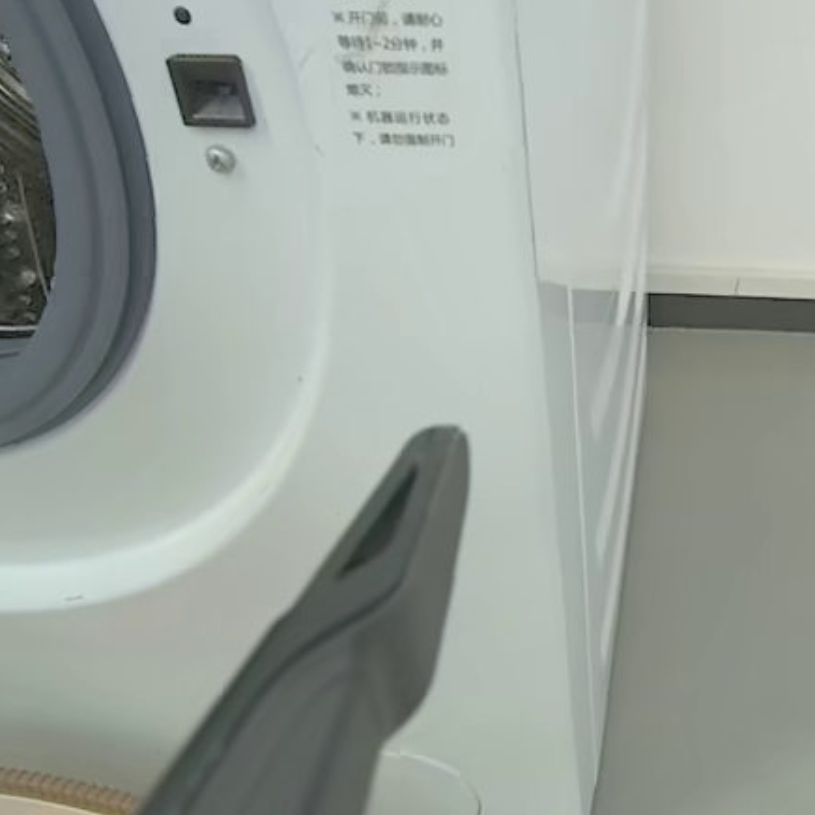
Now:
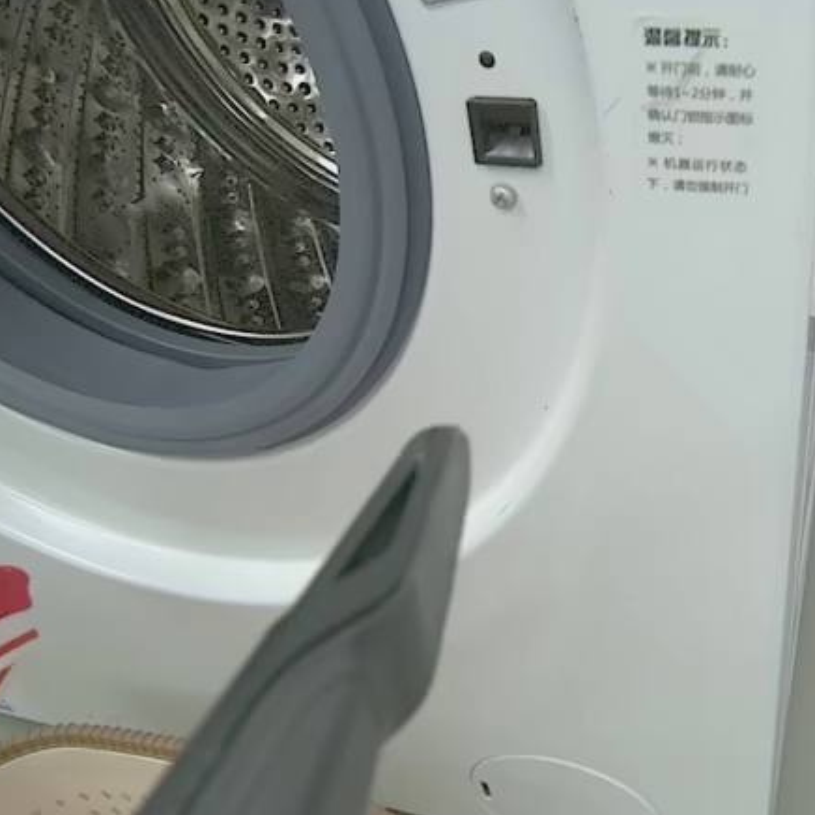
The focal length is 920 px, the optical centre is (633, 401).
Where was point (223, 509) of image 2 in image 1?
out of view
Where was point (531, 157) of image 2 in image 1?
[243, 117]
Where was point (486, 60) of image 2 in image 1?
[182, 16]
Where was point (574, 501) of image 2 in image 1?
[334, 473]
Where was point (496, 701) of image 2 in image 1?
hidden
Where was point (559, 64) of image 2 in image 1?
[254, 17]
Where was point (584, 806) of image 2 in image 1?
[397, 787]
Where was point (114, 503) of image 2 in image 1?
out of view
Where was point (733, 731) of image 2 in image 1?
[530, 694]
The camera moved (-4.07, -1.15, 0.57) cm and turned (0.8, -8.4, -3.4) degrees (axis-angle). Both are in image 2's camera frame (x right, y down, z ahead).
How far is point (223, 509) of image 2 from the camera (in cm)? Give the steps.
In image 1: out of view, so can't triangulate
Estimated depth ≈ 45.2 cm
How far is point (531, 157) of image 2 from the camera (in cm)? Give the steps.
In image 1: (243, 117)
Lens distortion: small
With the camera's turn undone = (243, 117) rotated by (-0.8, 8.4, 3.4) degrees = (411, 127)
Shift in x = 411 − 531 = -120 px
Pixels from centre = 411 − 633 = -222 px
Depth = (focal length × move right − pixels from centre × move ahead) / shift = (920 × (-4.07) − (-222) × 0.57) / (-120) = (-3744.4 − (-126.54)) / (-120) = -3617.86 / (-120) = 30.1 cm
